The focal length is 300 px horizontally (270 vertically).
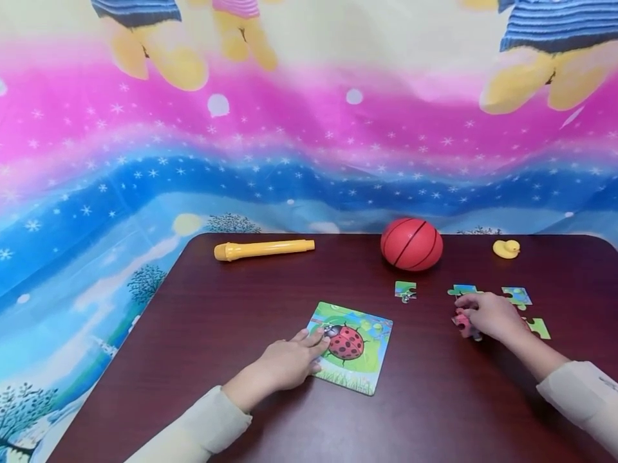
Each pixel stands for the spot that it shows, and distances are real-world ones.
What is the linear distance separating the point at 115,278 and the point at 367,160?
1.799 ft

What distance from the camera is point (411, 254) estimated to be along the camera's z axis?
22.64 inches

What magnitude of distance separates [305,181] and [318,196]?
50 millimetres

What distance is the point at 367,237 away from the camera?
2.457 feet

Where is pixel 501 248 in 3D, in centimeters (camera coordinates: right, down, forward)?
(42.4, 4.3, 65.0)

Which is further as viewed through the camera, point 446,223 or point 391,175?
point 446,223

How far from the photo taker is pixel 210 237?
2.721 feet

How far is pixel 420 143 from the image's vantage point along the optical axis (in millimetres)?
522

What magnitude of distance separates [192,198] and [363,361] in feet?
1.799

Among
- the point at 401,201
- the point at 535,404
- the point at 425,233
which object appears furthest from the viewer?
the point at 401,201

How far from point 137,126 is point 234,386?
0.537m

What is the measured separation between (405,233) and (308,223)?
24.8cm

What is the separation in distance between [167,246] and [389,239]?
515 millimetres

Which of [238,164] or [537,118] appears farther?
[238,164]

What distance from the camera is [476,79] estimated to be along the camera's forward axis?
0.427 m

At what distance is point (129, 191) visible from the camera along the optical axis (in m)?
0.611

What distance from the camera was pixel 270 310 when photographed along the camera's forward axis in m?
0.608

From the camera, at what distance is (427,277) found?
636 mm

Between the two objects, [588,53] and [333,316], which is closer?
[588,53]

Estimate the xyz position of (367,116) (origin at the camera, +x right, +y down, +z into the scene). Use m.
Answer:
(0.100, -0.217, 0.508)

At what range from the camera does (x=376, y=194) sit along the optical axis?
2.095 feet

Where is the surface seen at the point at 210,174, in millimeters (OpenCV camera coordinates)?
(-211, -137, 660)

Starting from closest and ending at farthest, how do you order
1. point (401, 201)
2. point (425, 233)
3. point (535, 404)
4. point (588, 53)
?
1. point (588, 53)
2. point (535, 404)
3. point (425, 233)
4. point (401, 201)
